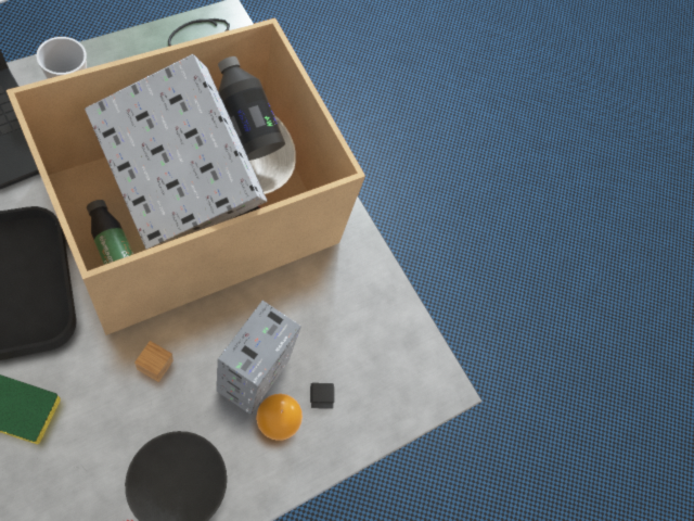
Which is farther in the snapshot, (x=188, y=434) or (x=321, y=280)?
(x=321, y=280)

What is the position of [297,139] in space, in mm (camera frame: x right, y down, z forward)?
(-82, -200, 1182)

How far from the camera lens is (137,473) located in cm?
98.3

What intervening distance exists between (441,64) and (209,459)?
6.393ft

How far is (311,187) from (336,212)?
144 mm

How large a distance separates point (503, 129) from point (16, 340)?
74.70 inches

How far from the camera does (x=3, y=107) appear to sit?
46.64 inches

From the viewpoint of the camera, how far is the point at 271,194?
1218mm

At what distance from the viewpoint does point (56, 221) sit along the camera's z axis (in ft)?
3.616

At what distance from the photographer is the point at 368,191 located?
7.623 ft

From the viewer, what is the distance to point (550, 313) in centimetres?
225.8

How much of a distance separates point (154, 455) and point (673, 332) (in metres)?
1.861

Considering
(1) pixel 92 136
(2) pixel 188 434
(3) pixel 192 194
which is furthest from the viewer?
(1) pixel 92 136

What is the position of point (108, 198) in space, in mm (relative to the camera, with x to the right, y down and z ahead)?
(-387, -101, 1162)

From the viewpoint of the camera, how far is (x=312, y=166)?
1164 millimetres

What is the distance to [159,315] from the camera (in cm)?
110.1

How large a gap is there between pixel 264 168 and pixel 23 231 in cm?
38.9

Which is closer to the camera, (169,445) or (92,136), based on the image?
(169,445)

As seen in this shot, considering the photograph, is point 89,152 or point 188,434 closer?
point 188,434

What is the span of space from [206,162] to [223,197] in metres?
0.052

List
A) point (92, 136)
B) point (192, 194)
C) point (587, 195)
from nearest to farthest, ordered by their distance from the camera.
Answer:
point (192, 194) < point (92, 136) < point (587, 195)

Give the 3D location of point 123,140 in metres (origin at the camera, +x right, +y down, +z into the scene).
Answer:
(-0.297, -0.159, 0.949)

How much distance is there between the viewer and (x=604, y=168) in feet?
8.312
